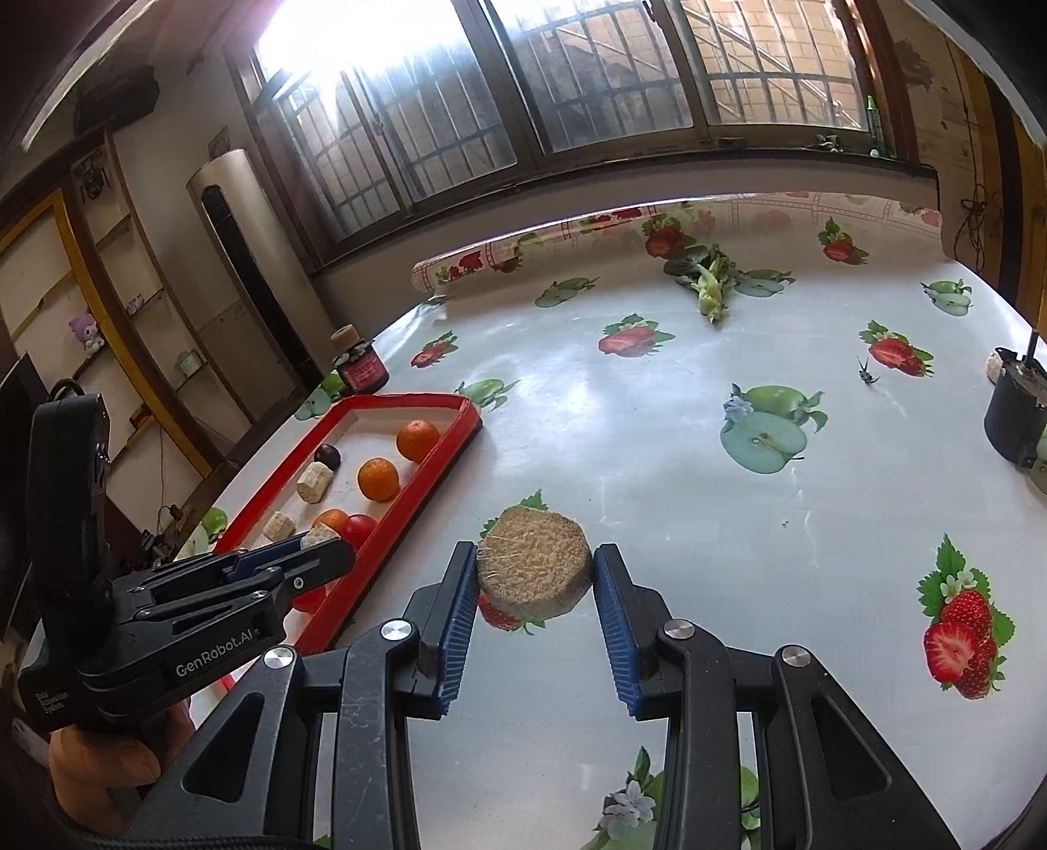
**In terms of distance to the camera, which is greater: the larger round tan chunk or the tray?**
The tray

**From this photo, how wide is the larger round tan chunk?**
0.037 meters

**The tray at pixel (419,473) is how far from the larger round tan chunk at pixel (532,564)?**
0.183 meters

